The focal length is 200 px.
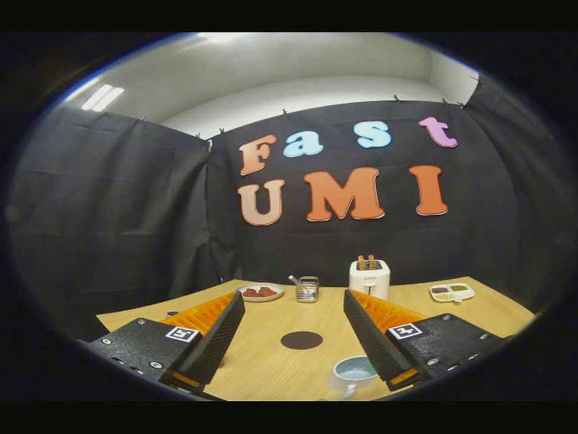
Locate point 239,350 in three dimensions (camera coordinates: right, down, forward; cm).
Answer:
(-12.9, 39.5, 38.7)

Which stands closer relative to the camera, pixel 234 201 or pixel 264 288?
pixel 264 288

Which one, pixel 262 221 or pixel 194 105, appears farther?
pixel 194 105

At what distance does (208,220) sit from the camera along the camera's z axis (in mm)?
1418

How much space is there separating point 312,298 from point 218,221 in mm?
965

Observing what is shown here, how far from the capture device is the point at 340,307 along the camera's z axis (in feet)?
2.104

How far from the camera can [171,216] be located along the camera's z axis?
116.4 centimetres

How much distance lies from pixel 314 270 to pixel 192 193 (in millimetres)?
1064

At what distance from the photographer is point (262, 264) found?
122.3cm

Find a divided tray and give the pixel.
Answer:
(451,292)

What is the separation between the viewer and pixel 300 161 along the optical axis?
3.643ft

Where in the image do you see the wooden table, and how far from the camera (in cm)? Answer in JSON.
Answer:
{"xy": [270, 361], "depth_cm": 33.4}

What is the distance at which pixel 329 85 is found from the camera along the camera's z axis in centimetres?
114.9

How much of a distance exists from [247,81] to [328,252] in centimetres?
180.4

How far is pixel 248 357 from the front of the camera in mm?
351

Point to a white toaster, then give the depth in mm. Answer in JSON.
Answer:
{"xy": [369, 278], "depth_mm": 564}

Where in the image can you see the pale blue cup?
(354, 372)

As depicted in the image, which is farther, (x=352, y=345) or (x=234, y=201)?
(x=234, y=201)

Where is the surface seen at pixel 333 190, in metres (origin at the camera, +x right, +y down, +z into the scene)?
(0.233, -0.164, 1.016)

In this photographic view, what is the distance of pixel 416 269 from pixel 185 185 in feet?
5.093

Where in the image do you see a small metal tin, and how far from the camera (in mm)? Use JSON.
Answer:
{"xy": [307, 289], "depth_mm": 745}

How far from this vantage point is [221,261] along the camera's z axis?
1378 millimetres

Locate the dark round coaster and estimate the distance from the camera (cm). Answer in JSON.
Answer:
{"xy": [301, 340], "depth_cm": 43.1}
